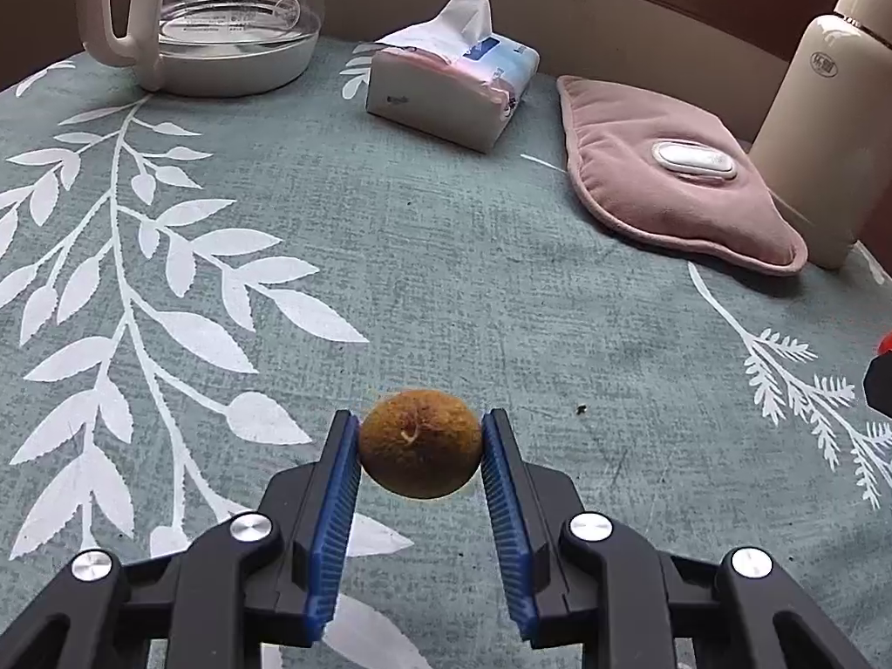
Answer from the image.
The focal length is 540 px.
The physical width of the small brown fruit at 418,443 comes out to 2.6 centimetres.
The picture puts the small brown fruit at 418,443 at a depth of 10.7 centimetres.
